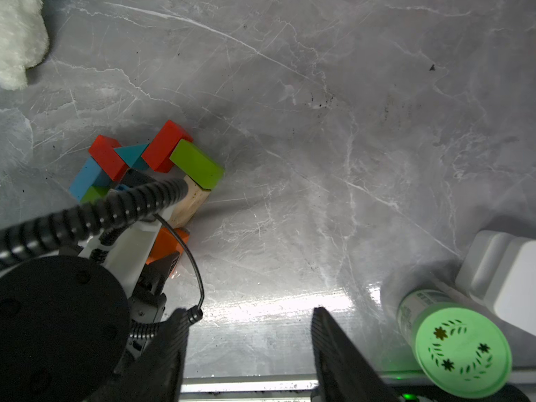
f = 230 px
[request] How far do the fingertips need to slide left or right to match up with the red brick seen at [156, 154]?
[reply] Relative to the jaws, the side-to-side position of the red brick seen at [156, 154] is 10.8 centimeters left.
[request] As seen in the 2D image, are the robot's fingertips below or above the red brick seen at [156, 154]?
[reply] The robot's fingertips appear below the red brick seen at [156, 154] in the 2D image.
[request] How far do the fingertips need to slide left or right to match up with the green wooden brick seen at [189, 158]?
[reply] Relative to the jaws, the side-to-side position of the green wooden brick seen at [189, 158] is 6.3 centimeters left.
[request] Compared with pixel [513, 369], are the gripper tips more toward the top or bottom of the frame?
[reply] The gripper tips are closer to the top edge than pixel [513, 369].
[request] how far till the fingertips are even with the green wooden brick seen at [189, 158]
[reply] The gripper's remaining advance to be level with the green wooden brick seen at [189, 158] is 21.2 centimeters.
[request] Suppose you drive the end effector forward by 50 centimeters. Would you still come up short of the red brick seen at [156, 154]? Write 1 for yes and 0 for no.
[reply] 0
